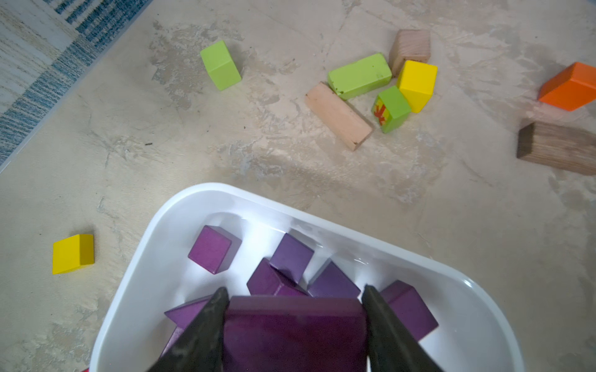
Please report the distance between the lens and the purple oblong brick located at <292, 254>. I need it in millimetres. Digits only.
184
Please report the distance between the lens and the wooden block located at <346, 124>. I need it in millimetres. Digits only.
210
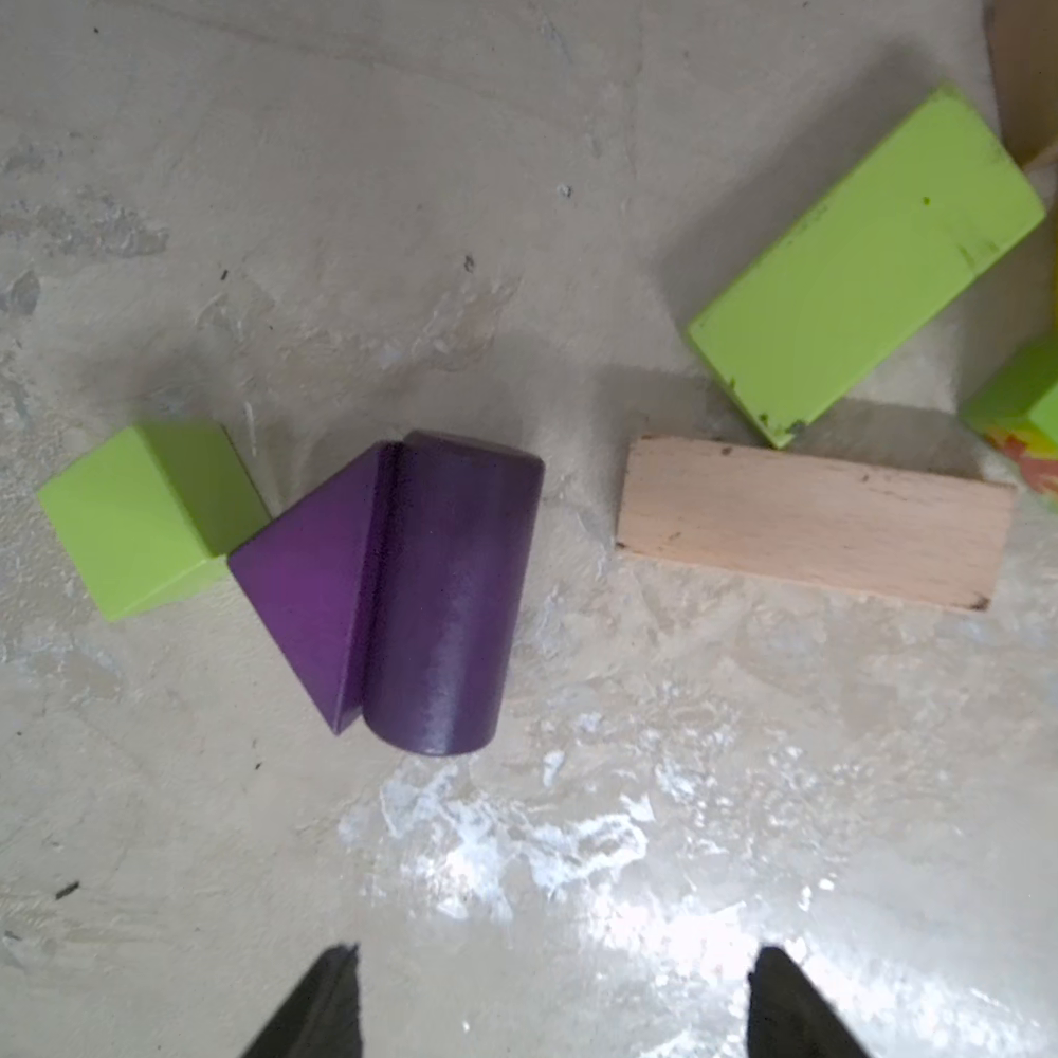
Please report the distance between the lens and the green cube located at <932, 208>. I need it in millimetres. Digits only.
127
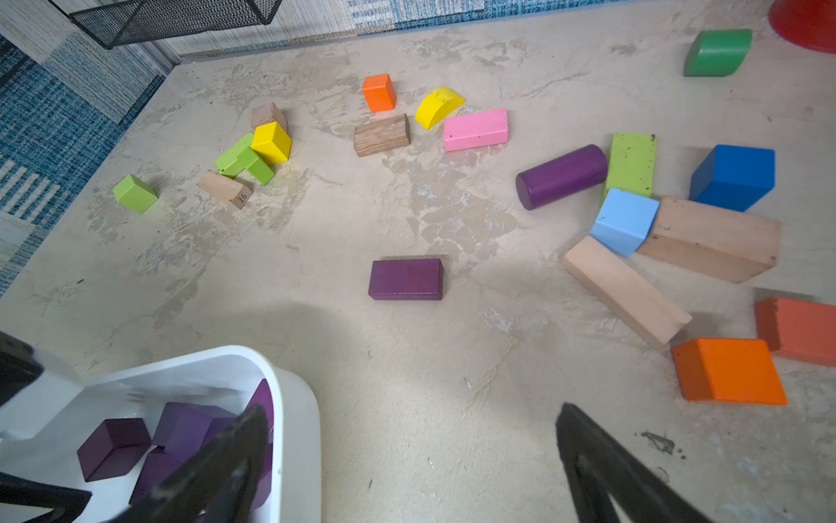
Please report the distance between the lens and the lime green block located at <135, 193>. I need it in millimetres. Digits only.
377
